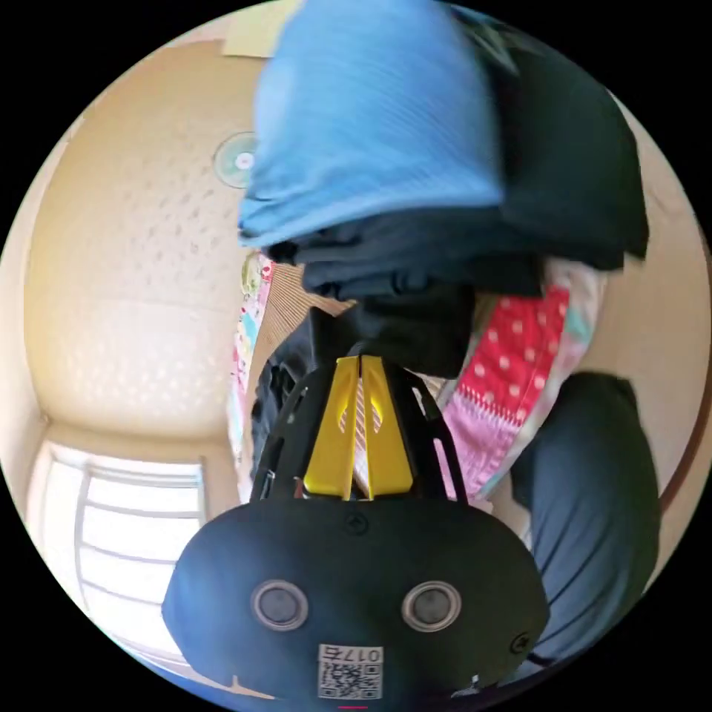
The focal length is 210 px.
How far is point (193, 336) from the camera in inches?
59.89

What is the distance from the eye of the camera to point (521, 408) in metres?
0.189

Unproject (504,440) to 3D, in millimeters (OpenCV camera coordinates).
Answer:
(184, 94, 202)

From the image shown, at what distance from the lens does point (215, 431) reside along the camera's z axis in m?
2.021

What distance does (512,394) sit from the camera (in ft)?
0.638

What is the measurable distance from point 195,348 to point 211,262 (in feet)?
2.596

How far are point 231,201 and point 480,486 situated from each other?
6.891ft

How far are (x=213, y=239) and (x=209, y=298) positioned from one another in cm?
50.1

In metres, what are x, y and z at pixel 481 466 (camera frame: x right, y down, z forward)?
(0.163, 0.132, 0.216)

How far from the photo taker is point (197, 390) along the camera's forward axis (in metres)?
1.736

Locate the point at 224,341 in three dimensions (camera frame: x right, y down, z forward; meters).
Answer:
(-1.232, -0.211, 1.709)

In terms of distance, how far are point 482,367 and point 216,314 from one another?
1.985 metres

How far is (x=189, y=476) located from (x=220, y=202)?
2718mm

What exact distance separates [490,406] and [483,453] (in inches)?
2.44

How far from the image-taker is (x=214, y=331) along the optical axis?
5.313ft

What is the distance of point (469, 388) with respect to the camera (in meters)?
0.229

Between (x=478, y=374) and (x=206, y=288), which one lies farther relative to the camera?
(x=206, y=288)

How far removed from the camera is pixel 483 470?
0.215 m

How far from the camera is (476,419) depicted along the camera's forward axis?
21.9cm
